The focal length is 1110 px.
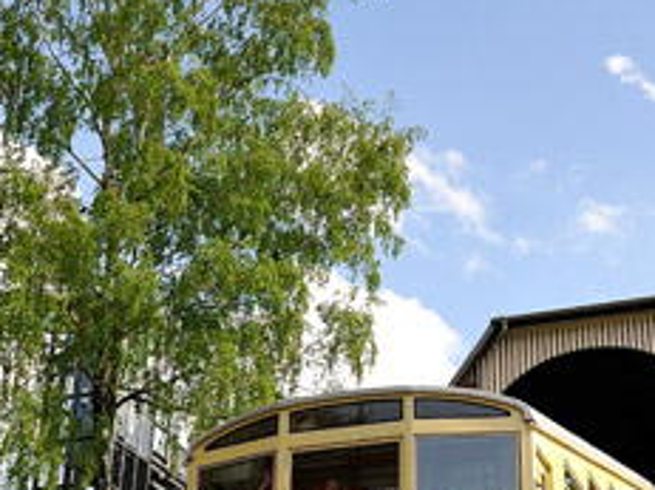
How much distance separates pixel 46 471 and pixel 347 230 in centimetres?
579

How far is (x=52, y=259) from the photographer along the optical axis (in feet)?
47.5

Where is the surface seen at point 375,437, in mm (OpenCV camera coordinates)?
(423, 1688, 9589)

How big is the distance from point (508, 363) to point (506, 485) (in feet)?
41.8

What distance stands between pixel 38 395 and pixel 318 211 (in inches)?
194

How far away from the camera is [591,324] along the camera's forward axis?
71.3 ft

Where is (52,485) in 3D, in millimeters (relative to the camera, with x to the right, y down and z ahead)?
(-3412, 3027, 14007)

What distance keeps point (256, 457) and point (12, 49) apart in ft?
29.3

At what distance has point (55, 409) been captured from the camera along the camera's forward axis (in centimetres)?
1445

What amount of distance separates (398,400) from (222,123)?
25.3ft

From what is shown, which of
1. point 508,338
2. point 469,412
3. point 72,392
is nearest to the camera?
point 469,412

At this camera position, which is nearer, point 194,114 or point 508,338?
point 194,114

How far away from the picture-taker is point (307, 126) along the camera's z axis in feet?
57.8

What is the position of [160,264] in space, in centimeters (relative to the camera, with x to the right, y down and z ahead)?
(-233, 31, 1604)

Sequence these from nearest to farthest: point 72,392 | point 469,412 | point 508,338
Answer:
point 469,412, point 72,392, point 508,338

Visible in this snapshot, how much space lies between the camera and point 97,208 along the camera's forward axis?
1553cm

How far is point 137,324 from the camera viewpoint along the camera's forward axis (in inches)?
572

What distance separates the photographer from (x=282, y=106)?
58.2ft

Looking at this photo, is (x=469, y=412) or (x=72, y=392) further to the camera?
(x=72, y=392)

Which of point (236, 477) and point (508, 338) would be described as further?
point (508, 338)

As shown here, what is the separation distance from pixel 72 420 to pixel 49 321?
4.42 ft

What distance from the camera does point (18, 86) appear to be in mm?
16706

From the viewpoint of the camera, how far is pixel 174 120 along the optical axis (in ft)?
53.5
